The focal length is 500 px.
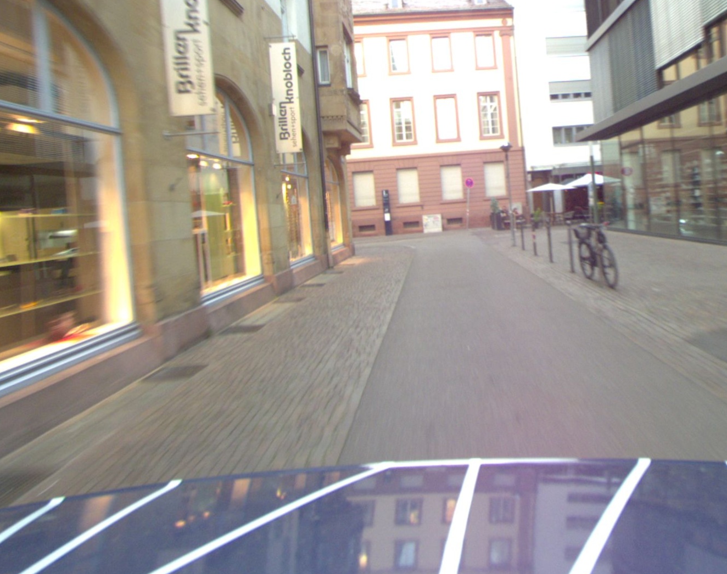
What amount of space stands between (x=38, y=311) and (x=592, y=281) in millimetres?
7889

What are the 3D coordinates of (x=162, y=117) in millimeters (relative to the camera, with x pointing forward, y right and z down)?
(6397, -2293, -2053)

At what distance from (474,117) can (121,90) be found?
89.1 feet

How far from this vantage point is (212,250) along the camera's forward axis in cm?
983

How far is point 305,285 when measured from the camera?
39.1ft

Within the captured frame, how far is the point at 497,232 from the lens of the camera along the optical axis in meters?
26.3

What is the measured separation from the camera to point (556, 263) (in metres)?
12.5

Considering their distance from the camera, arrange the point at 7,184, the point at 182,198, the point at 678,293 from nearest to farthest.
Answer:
the point at 182,198 < the point at 678,293 < the point at 7,184

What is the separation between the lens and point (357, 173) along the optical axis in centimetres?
3114

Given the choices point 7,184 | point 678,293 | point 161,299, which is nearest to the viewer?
point 161,299

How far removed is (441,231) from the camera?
30.4 metres

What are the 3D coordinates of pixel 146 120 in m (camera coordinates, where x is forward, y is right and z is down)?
(6.07, -2.33, -1.90)

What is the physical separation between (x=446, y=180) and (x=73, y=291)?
2657cm

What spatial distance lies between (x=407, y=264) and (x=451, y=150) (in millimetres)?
17101

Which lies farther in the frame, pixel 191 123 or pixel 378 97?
pixel 378 97

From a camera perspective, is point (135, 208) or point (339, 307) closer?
point (135, 208)

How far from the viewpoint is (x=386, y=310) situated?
8580 millimetres

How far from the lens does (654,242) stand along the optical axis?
1394cm

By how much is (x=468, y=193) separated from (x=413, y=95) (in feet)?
22.9

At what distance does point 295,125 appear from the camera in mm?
9915

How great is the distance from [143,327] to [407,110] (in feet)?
88.6

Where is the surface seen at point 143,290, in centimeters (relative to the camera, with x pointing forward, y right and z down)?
(603, -222, -3)

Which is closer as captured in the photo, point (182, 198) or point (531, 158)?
point (182, 198)
